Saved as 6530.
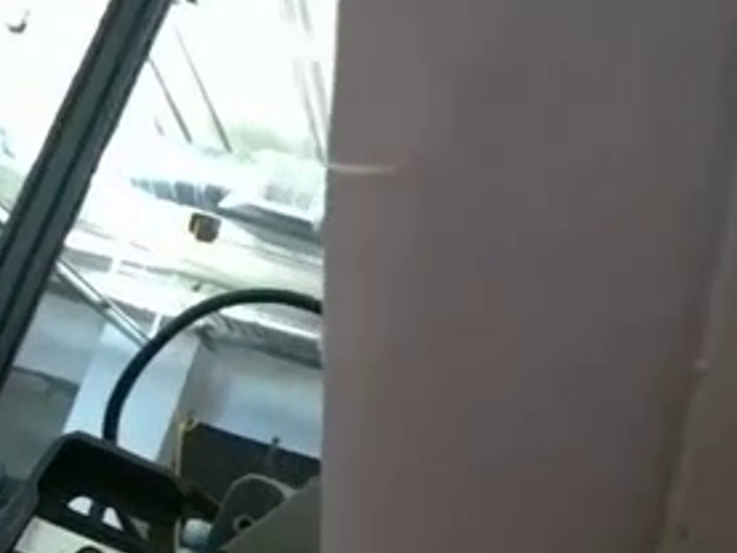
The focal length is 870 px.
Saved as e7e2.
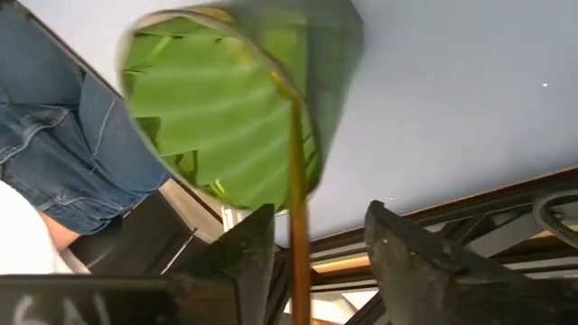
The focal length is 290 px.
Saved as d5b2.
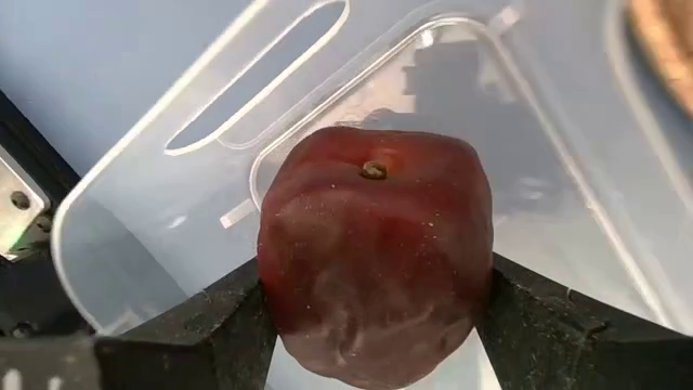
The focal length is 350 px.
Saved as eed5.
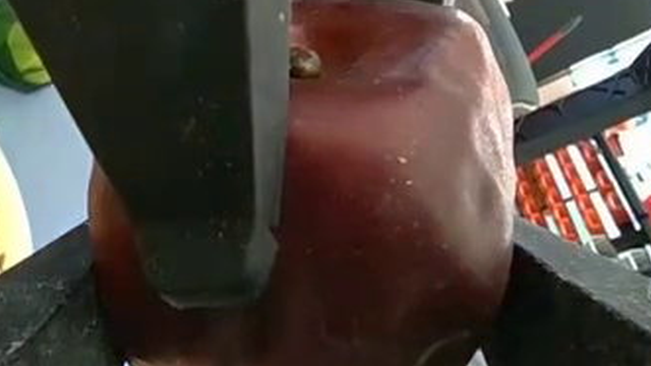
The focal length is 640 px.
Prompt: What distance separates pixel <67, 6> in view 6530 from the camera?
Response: Looks like 10.4 feet.

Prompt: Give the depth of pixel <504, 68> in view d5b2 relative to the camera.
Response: Roughly 0.4 feet.

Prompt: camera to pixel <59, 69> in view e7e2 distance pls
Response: I'd estimate 1.6 feet.

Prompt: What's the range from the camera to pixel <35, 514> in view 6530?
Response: I'd say 0.6 feet.

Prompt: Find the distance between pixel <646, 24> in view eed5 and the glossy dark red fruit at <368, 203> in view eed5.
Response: Looks like 11.3 feet.

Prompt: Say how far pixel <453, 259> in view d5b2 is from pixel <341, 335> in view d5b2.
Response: Looks like 0.1 feet.

